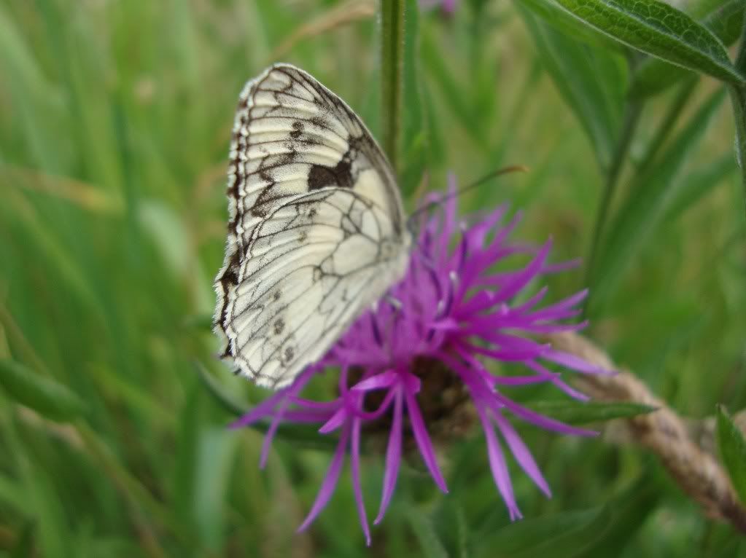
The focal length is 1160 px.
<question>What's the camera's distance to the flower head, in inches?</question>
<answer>5.6</answer>
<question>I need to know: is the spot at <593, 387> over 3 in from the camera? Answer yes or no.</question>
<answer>Yes</answer>
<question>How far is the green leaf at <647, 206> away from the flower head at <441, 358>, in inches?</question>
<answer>1.2</answer>
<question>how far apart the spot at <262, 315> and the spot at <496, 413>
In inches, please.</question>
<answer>1.2</answer>
